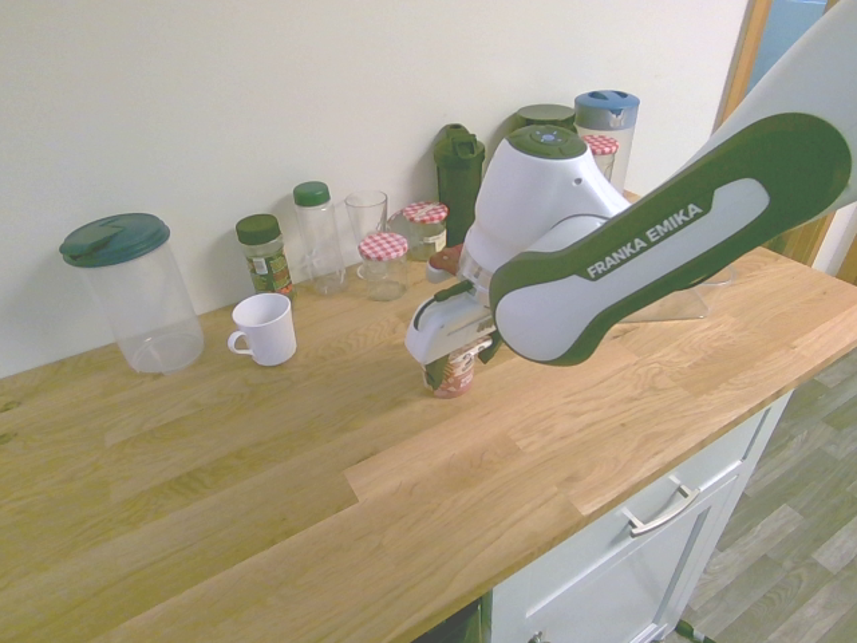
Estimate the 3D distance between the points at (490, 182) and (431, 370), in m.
0.271
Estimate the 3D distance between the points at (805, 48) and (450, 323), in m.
0.355
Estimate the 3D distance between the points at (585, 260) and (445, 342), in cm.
24.2
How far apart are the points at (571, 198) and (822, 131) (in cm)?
19.7
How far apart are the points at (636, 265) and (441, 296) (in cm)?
22.5
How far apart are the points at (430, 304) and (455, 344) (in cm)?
8.7
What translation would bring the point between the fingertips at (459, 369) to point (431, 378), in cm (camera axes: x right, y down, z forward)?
-3.8, 0.9, -3.2
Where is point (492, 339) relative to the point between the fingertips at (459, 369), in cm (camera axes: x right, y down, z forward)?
4.2, -4.0, -1.5
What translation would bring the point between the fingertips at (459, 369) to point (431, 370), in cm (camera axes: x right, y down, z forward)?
-3.8, -0.3, -4.8
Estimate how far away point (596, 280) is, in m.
0.366
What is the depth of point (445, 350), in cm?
59.4
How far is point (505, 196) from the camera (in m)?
0.465
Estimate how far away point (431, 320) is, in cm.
54.5
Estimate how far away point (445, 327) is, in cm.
55.2
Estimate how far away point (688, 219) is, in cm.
31.6
